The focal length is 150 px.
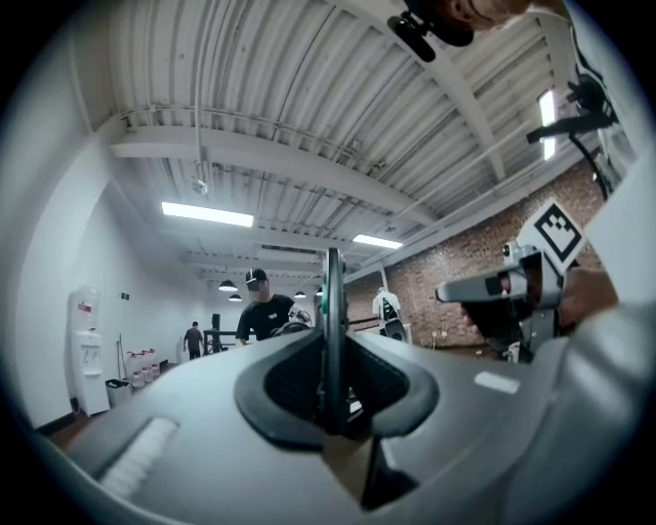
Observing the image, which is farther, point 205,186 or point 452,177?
point 452,177

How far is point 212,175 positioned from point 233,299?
4464 millimetres

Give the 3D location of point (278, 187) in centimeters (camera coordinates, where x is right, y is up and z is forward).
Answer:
(-73.0, 103.9, 210.7)

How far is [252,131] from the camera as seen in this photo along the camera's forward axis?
4.249 feet

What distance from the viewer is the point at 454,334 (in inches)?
99.39

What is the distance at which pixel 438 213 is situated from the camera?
3090mm

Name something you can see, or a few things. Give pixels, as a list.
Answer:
- calculator (332,298)

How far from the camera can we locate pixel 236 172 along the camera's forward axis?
5.657ft

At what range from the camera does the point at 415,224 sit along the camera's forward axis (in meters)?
3.442

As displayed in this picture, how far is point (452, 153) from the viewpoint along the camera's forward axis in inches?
63.75

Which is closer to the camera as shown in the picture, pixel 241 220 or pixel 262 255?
pixel 241 220

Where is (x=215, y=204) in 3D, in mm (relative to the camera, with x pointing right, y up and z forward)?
(-1864, 881, 2168)

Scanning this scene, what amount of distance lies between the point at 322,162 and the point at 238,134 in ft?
3.244

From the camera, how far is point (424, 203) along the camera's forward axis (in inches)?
107.75

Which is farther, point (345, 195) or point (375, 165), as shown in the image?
point (345, 195)

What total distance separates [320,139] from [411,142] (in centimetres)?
115.8

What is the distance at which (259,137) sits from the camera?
1.376 metres

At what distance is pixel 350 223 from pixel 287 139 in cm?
207.0
